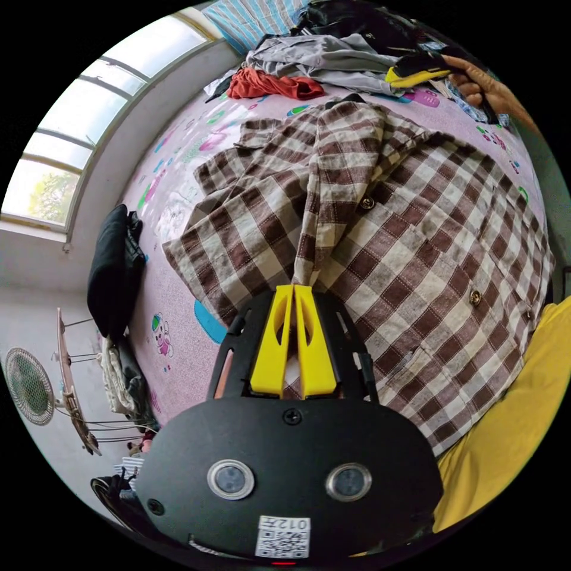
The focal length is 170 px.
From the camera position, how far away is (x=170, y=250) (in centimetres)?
23.4

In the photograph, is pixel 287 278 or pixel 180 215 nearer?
pixel 287 278

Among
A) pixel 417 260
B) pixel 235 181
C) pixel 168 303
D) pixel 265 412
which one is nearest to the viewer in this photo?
pixel 265 412

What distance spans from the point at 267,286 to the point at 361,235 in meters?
0.143

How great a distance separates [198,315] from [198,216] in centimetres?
21.1

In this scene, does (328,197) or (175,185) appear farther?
(175,185)

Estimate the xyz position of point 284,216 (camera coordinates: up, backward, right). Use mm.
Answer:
(98, -211, -4)

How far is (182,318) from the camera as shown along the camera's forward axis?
0.358 metres

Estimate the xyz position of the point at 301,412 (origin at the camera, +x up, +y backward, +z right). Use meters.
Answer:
(-0.042, -0.048, 0.005)

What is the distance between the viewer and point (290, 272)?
223 mm

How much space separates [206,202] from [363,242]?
0.304 meters

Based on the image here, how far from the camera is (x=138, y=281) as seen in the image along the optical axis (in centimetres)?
47.8

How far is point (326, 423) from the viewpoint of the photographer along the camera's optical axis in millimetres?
44

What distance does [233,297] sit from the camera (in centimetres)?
22.3

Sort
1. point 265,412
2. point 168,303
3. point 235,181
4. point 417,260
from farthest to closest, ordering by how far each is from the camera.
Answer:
point 168,303 → point 235,181 → point 417,260 → point 265,412

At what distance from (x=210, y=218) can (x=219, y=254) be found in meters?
0.064

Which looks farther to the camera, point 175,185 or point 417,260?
point 175,185

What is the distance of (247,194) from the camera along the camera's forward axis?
22.6 centimetres

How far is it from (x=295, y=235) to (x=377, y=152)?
19.0 centimetres

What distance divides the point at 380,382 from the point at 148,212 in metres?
0.932

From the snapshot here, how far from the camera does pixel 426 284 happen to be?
164 millimetres

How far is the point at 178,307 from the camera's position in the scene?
14.49 inches

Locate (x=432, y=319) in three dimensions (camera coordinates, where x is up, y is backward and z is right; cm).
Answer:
(-3.8, -16.1, 18.4)
